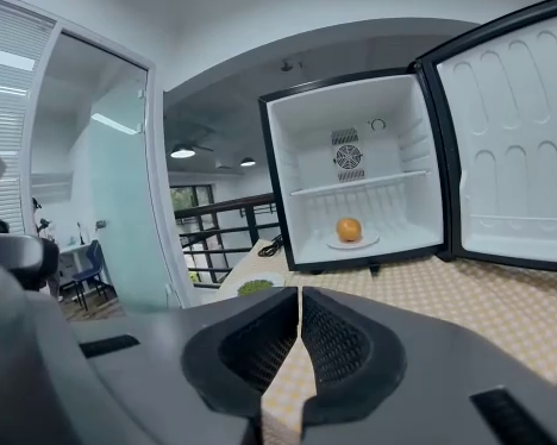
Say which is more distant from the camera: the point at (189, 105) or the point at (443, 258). The point at (189, 105)
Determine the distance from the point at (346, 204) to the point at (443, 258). 13.7 inches
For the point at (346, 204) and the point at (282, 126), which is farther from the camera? The point at (346, 204)
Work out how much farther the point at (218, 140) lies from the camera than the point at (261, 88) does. 43.2 inches
